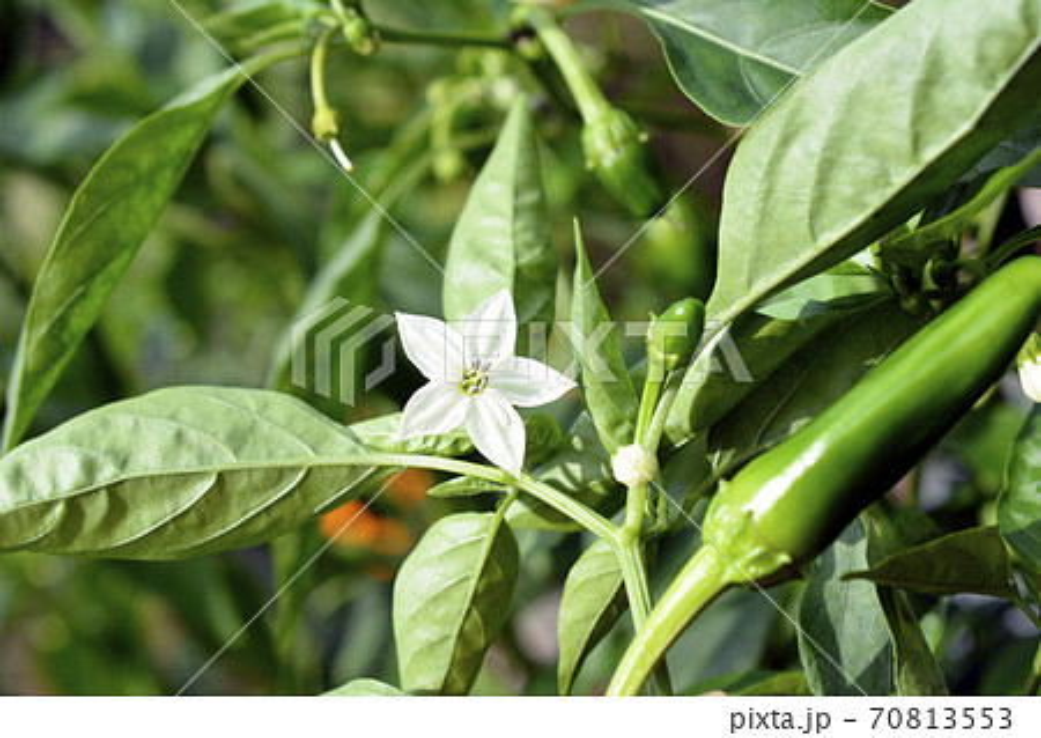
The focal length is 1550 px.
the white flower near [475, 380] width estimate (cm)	2.7
